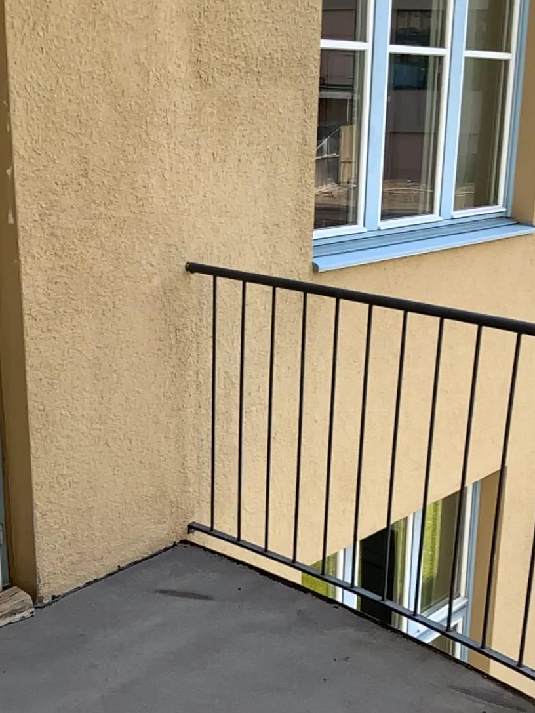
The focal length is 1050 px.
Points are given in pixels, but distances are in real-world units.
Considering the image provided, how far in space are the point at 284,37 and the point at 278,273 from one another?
829 millimetres

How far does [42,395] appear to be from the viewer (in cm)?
320

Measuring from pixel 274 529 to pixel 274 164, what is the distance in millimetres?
1441

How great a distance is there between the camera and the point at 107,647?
306 centimetres

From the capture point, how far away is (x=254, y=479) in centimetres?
407

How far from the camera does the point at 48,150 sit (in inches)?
121

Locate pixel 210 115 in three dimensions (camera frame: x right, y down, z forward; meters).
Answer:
(-0.19, -0.80, 3.55)

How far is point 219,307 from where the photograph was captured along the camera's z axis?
148 inches

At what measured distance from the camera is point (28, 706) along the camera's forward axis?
9.02 feet

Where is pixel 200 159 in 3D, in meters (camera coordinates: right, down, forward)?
(-0.22, -0.65, 3.55)

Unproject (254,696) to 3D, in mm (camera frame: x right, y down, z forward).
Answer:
(-35, 932, 2825)

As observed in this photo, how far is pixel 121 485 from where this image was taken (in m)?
3.51

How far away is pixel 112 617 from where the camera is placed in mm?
3241

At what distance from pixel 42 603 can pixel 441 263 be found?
8.50ft

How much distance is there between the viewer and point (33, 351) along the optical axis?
10.4 ft
